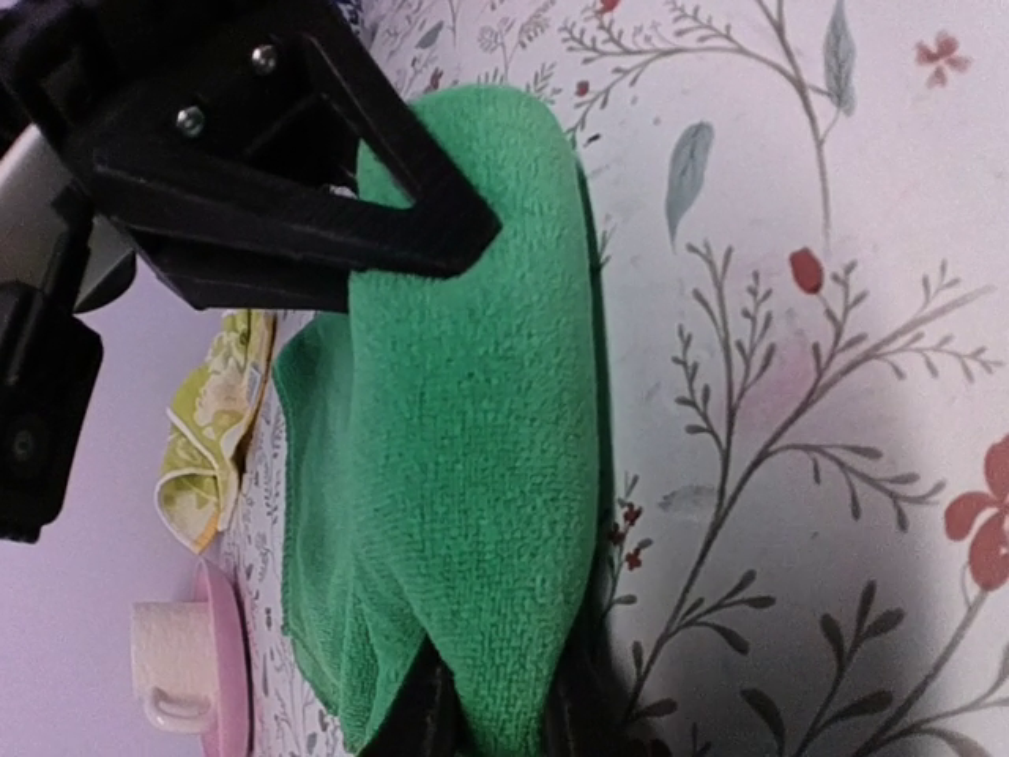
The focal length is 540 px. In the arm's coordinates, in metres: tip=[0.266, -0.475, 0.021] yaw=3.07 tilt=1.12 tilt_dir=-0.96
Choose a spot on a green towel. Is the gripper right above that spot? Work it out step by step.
Green towel: pixel (439, 406)
Going straight down, the gripper lands at: (501, 642)
Offset right in the image ≈ 0.017 m (measured in the arm's xy plane; from this camera angle, the point appears left of the landing spot)
Offset up in the image ≈ 0.039 m
Image right, in the arm's axes = (cos(yaw), sin(yaw)) = (cos(3.07), sin(3.07)) = (-0.997, 0.072)
Image up, in the arm's axes = (-sin(yaw), cos(yaw)) = (-0.072, -0.997)
Move = offset right × image right + offset up × image up = 0.017 × (-0.997, 0.072) + 0.039 × (-0.072, -0.997) = (-0.020, -0.038) m
New position = tip + move = (0.266, -0.475) + (-0.020, -0.038) = (0.246, -0.513) m
Distance to move = √((-0.020)² + (-0.038)²) = 0.043 m
Lined up (within 0.02 m)? 0.043 ≥ 0.02, so no
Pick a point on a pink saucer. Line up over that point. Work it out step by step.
Pink saucer: pixel (229, 737)
Going straight down, the gripper lands at: (501, 642)
Offset right in the image ≈ -0.309 m
Offset up in the image ≈ -0.130 m
Image right, in the arm's axes = (cos(yaw), sin(yaw)) = (cos(3.07), sin(3.07)) = (-0.997, 0.072)
Image up, in the arm's axes = (-sin(yaw), cos(yaw)) = (-0.072, -0.997)
Move = offset right × image right + offset up × image up = -0.309 × (-0.997, 0.072) + (-0.130) × (-0.072, -0.997) = (0.317, 0.107) m
New position = tip + move = (0.266, -0.475) + (0.317, 0.107) = (0.583, -0.368) m
Distance to move = √(0.317² + 0.107²) = 0.335 m
Lined up to begin with (within 0.02 m)? 0.335 ≥ 0.02, so no
